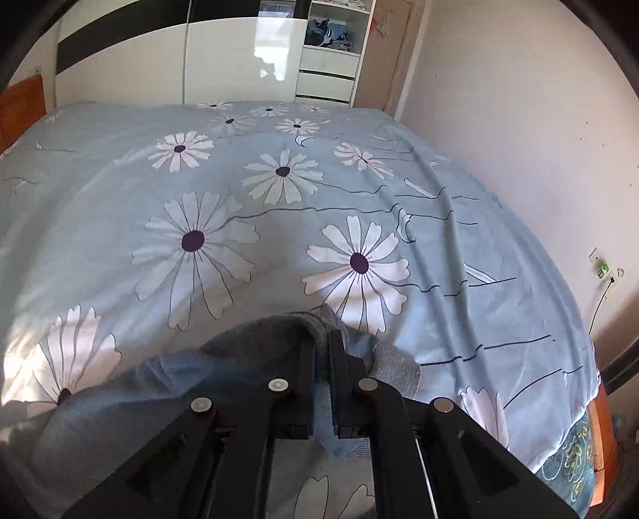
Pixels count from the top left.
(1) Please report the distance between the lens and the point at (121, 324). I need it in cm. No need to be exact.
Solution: 21 cm.
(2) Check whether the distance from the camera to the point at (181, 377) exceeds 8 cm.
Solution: Yes.
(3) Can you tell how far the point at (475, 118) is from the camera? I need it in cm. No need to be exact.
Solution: 143 cm.
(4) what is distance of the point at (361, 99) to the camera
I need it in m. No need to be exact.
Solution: 2.41 m.
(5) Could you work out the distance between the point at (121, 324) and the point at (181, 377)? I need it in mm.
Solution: 121 mm.
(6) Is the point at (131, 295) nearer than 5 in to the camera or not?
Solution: No.
